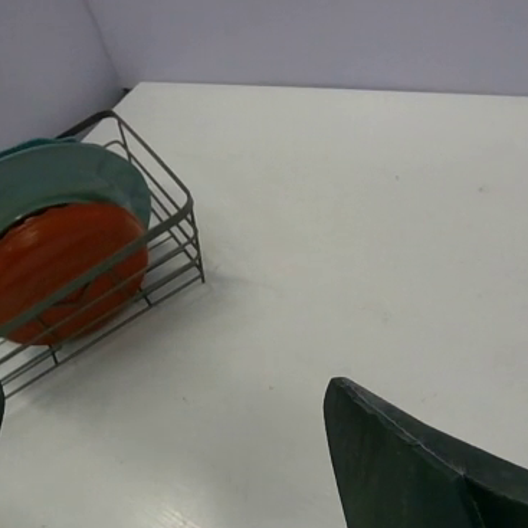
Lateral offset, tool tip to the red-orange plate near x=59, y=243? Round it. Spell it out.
ten centimetres to the left
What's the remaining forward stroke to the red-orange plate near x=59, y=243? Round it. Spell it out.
twenty-six centimetres
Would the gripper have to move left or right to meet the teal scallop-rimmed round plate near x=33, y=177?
left
